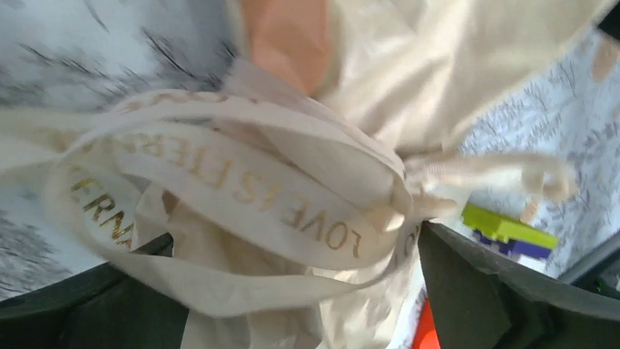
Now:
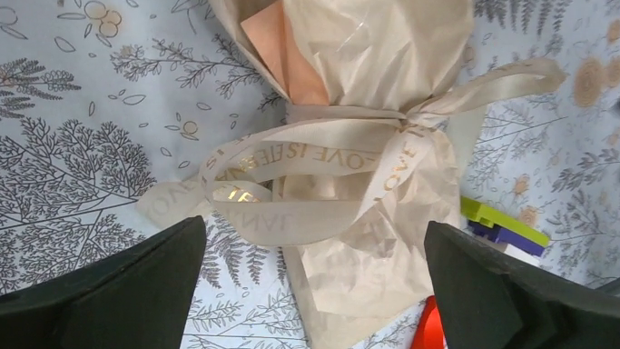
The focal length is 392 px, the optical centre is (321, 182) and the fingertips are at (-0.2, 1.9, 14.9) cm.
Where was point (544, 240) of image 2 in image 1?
[551, 241]
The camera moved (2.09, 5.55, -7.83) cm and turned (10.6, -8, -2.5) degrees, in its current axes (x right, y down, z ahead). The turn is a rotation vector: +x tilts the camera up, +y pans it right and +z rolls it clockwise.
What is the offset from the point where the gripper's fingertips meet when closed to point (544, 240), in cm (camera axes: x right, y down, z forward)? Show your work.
Match in image 1: (551, 241)
Lens distortion: small
Corrected for the turn = (551, 241) rotated by (-10.6, 8, 2.5) degrees = (642, 342)
Shift in y = 342 - 240 = 102 px
Pixels from centre = 342 - 182 = 160 px
Depth = (focal length · move down - pixels from centre · move ahead) / shift = (392 · 5.55 - 160 · (-7.83)) / 102 = (2175.6 - (-1252.8)) / 102 = 3428.4 / 102 = 33.6 cm
Right of the camera ≈ 19.3 cm
Down from the camera ≈ 5.0 cm
From the fingertips = (right, down, depth) - fingertips = (19.3, 5.0, 33.6) - (-0.2, 1.9, 14.9) = (19.5, 3.1, 18.7) cm
If I closed now, would that point be between the fingertips? no
